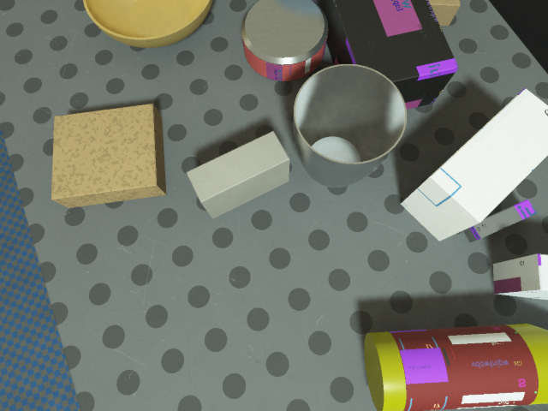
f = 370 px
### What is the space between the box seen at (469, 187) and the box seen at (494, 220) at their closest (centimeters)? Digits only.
0.6

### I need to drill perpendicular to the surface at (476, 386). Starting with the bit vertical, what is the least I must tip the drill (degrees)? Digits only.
20

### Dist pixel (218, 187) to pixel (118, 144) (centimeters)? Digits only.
11.2

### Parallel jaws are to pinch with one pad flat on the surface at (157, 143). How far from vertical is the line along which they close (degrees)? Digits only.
88

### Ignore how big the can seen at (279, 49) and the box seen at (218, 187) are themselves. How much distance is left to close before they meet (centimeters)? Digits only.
8.1

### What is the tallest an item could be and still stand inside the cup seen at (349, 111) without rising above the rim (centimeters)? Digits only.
8.9

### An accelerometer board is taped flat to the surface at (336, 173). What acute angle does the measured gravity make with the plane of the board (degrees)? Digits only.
3

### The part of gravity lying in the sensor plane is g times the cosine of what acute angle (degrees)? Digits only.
74

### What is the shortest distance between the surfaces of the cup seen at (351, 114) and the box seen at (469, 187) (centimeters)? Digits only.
3.3

